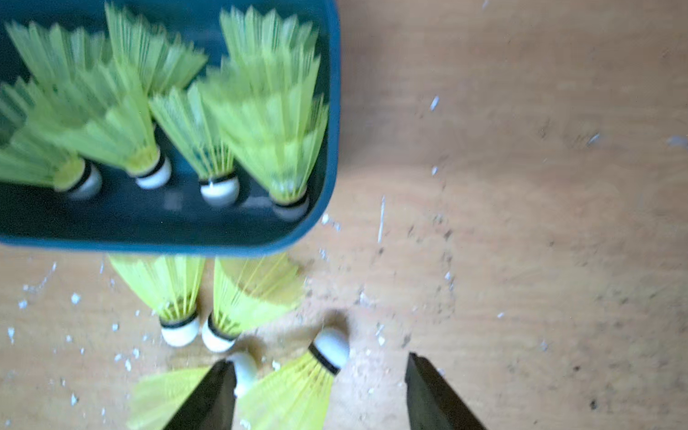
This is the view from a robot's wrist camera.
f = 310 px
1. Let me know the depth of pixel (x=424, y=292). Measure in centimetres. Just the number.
23.2
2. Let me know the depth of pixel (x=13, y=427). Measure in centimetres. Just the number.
23.6
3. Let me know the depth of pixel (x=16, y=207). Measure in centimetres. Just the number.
18.2
